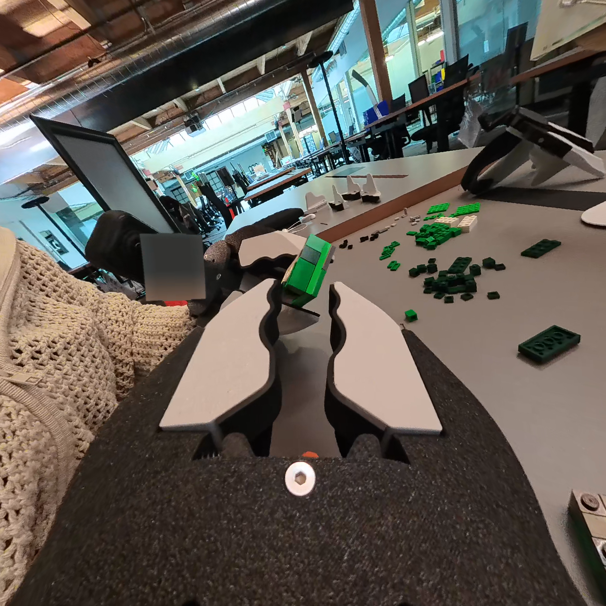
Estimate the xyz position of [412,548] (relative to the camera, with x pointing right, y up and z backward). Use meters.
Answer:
(0.018, -0.040, -0.041)

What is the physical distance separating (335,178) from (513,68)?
2988mm

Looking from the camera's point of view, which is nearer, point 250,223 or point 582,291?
point 582,291

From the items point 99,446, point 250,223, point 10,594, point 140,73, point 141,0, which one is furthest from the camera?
point 140,73

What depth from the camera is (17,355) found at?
0.193 meters

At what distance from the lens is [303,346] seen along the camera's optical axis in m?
0.293

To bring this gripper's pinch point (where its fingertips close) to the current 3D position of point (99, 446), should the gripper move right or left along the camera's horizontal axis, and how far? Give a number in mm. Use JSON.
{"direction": "left", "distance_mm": 47}

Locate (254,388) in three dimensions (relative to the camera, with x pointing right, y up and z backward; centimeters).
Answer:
(-1.4, -2.4, -7.1)

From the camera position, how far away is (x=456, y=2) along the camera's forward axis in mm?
3969

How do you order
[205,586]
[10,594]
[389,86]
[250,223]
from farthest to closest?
1. [389,86]
2. [250,223]
3. [10,594]
4. [205,586]

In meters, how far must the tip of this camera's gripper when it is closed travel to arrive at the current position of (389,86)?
5.663

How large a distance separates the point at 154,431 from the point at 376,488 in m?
0.051

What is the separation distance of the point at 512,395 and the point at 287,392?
0.568 feet

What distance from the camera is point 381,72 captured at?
4.176 m

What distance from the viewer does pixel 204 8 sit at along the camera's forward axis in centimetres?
337.0

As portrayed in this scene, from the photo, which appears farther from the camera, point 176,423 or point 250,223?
point 250,223

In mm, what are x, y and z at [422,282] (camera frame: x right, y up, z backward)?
(144, 25, -307)

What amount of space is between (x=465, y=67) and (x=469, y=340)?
3910 mm

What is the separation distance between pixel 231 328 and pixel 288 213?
623mm

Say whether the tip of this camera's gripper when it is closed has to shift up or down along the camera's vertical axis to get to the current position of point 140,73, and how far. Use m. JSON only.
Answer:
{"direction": "up", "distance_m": 3.274}

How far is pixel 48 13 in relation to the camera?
3.020 m

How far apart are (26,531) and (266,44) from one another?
5.786 metres

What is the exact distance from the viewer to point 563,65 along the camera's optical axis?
1.321m

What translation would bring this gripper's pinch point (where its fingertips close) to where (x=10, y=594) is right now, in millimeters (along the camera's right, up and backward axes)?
(-172, -181, -6)

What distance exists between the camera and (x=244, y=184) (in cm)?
389.4

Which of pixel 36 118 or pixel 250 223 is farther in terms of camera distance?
pixel 250 223

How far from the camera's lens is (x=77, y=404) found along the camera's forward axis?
21.6 cm
